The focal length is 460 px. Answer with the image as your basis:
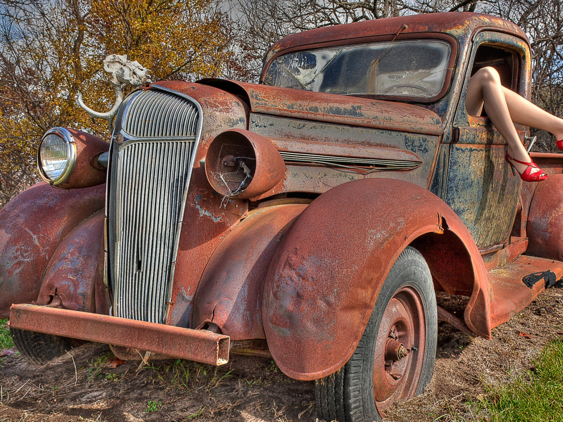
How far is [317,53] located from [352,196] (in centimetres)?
184

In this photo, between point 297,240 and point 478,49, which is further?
point 478,49

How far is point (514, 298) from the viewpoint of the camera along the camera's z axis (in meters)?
2.56

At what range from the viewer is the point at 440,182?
9.06 ft

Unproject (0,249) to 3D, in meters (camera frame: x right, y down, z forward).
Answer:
(-1.50, 0.20, 2.53)

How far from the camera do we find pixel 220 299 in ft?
5.84

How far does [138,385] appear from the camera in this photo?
2458 millimetres

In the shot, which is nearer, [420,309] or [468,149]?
[420,309]

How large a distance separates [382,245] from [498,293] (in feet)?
4.53

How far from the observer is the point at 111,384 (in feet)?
8.14

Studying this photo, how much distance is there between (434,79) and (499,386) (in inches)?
71.7

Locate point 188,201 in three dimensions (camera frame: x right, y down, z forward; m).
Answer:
(-0.40, -0.04, 2.00)

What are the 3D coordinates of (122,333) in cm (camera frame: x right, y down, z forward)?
(-60, 47, 179)

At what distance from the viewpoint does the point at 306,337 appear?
1.54 metres

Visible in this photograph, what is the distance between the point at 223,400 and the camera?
2.23m

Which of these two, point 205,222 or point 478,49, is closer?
point 205,222

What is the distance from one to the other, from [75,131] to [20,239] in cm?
65

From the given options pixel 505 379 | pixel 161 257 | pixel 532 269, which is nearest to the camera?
pixel 161 257

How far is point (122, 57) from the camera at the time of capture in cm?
234

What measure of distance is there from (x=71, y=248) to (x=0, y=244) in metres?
0.48

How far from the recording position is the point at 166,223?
2010mm

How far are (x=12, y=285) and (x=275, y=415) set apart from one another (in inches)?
60.7

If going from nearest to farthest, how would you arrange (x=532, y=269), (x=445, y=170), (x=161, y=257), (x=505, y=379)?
(x=161, y=257)
(x=505, y=379)
(x=445, y=170)
(x=532, y=269)
